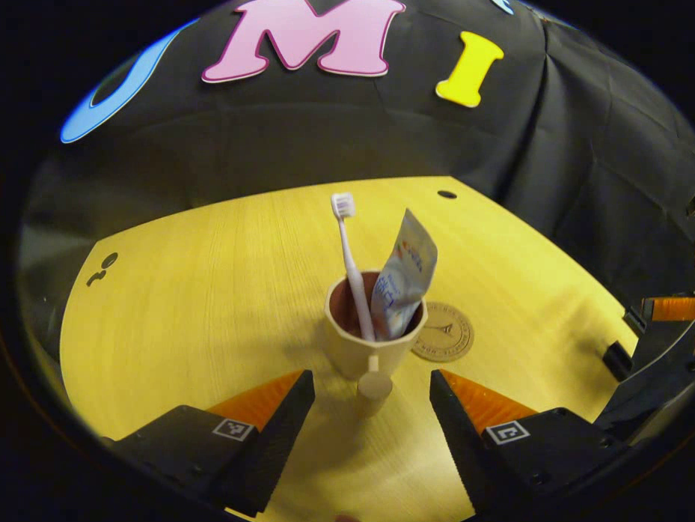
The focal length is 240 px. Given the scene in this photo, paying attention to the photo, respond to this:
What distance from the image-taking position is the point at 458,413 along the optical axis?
0.08 m

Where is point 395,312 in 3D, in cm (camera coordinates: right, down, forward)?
(3.3, 4.0, 15.9)

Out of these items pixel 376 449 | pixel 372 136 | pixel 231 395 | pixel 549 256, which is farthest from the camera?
pixel 372 136

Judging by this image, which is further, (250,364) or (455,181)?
(455,181)

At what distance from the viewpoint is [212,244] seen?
0.37 meters

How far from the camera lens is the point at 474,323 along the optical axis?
0.26 m

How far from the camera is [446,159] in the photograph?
0.60m

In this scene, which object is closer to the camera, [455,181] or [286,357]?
[286,357]

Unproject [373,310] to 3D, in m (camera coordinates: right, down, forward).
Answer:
(0.019, 0.042, 0.176)

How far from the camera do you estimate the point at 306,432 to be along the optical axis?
16.3 cm

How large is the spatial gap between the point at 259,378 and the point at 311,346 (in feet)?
0.23

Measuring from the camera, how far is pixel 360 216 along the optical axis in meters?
0.46

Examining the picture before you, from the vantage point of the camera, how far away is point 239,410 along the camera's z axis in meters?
0.08

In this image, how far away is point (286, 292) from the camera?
11.78 inches

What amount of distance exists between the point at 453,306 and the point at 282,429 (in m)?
0.27

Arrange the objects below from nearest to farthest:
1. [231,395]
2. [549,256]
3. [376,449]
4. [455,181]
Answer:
[376,449], [231,395], [549,256], [455,181]

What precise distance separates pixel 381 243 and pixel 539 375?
0.33 meters

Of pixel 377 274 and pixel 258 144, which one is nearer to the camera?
pixel 377 274

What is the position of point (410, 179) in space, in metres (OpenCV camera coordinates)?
(0.173, -0.266, 0.629)

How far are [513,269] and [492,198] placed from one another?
0.58m

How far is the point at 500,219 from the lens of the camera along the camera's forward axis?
0.49 metres

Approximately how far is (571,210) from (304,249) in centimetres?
98.5

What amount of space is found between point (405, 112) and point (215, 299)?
56.2cm
